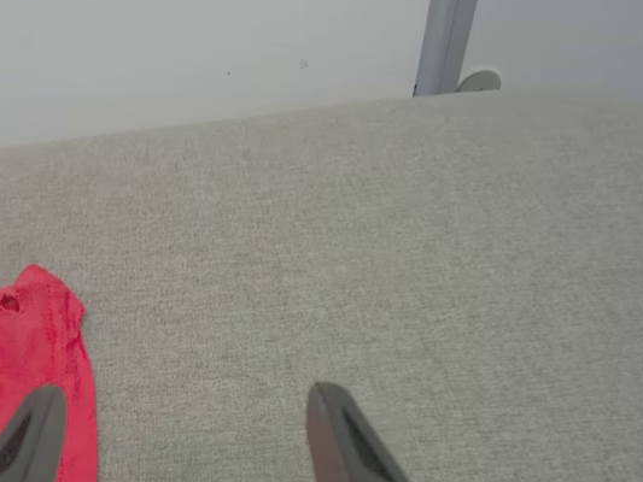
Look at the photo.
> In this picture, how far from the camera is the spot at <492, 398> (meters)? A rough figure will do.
0.25 m
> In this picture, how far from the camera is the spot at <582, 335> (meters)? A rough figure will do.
0.28 m
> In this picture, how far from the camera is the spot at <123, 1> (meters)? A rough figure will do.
0.48 m
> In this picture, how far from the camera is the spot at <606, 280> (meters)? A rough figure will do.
0.30 m
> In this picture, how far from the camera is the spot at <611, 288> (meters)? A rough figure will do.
0.30 m
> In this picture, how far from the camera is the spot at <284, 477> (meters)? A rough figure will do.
0.21 m
